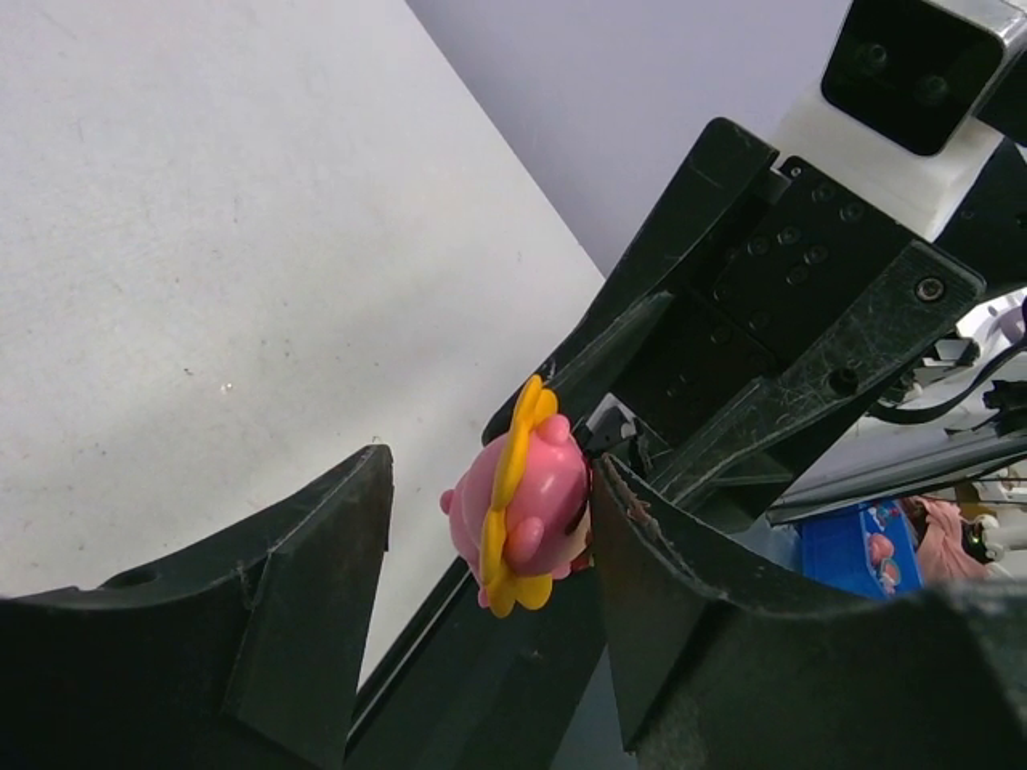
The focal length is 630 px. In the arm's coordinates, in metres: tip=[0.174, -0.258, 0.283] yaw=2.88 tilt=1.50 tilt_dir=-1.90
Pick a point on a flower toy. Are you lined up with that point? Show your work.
Flower toy: at (515, 509)
Spot straight below the gripper: (489, 464)
Gap right in the image ≈ 0.002 m
Gap up in the image ≈ -0.013 m
Image right, in the arm's axes = (cos(yaw), sin(yaw)) = (cos(2.88), sin(2.88)) = (-0.966, 0.259)
Image up, in the arm's axes = (-sin(yaw), cos(yaw)) = (-0.259, -0.966)
Move = gap right × image right + gap up × image up = 0.002 × (-0.966, 0.259) + (-0.013) × (-0.259, -0.966) = (0.001, 0.013) m
Target = tip + move = (0.174, -0.258) + (0.001, 0.013) = (0.175, -0.245) m
Distance to move = √(0.001² + 0.013²) = 0.013 m
Lined up (within 0.02 m)? 0.013 < 0.02, so yes
